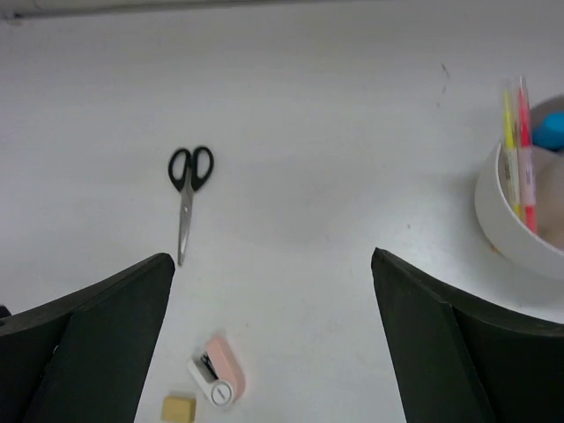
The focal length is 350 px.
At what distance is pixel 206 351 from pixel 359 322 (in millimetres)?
160

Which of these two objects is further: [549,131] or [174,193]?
[174,193]

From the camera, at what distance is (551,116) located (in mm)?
243

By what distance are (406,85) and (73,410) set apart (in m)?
0.448

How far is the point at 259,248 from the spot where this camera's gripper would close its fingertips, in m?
0.256

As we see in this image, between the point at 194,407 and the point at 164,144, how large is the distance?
331 mm

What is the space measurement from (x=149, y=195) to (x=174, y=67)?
8.28 inches

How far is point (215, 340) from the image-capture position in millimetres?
361

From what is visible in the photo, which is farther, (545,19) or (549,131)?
(545,19)

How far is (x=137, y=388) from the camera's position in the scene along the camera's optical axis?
11.3 cm

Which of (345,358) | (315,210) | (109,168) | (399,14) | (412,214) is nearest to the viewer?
(345,358)

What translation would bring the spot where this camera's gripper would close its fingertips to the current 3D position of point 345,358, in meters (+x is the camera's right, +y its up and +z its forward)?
(0.067, -0.124, 0.195)

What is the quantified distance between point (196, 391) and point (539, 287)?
0.358m

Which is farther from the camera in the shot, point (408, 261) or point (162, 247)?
point (162, 247)

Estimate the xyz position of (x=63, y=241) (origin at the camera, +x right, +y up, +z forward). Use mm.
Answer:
(-303, -38, 473)

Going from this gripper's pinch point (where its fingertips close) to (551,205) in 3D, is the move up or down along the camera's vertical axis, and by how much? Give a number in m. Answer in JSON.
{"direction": "up", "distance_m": 0.026}

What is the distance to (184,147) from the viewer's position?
474 mm

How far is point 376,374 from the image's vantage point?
33.3 cm

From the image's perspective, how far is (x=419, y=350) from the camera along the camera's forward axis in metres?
0.098

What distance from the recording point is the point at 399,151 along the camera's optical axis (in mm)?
401

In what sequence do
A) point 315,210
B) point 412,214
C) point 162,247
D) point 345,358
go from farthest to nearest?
point 162,247 → point 315,210 → point 412,214 → point 345,358

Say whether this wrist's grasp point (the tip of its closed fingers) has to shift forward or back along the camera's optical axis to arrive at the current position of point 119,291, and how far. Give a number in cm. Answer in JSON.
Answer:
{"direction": "back", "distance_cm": 4.7}

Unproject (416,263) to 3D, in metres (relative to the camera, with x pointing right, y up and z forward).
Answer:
(0.137, -0.051, 0.357)

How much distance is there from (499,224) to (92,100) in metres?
0.581

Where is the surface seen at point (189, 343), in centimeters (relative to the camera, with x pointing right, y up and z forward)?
(-10.5, -14.4, 38.7)

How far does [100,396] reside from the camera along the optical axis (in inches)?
3.60

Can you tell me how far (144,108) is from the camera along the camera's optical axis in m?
0.516
